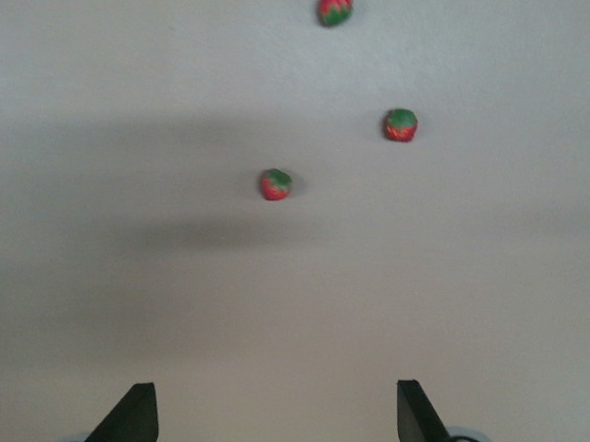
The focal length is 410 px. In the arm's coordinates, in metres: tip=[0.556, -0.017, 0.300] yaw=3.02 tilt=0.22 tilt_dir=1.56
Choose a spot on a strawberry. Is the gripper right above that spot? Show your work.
Strawberry: at (274, 181)
Where the gripper would land: (284, 201)
Error right in the image ≈ -0.008 m
Error up in the image ≈ 0.027 m
Image right, in the arm's axes = (cos(yaw), sin(yaw)) = (cos(3.02), sin(3.02)) = (-0.993, 0.121)
Image up, in the arm's axes = (-sin(yaw), cos(yaw)) = (-0.121, -0.993)
Move = error right × image right + error up × image up = -0.008 × (-0.993, 0.121) + 0.027 × (-0.121, -0.993) = (0.005, -0.028) m
New position = tip + move = (0.556, -0.017) + (0.005, -0.028) = (0.561, -0.045) m
Length of the move = √(0.005² + (-0.028)²) = 0.028 m
Lined up (within 0.02 m)? 0.028 ≥ 0.02, so no
